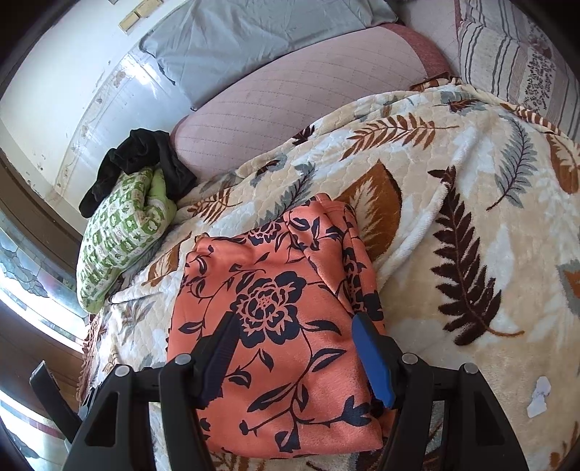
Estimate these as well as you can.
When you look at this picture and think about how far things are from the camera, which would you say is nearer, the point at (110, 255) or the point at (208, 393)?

the point at (208, 393)

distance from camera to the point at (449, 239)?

~18 cm

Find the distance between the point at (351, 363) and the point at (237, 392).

~9 cm

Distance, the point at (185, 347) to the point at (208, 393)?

~16 cm

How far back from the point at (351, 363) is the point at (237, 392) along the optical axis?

~3 cm

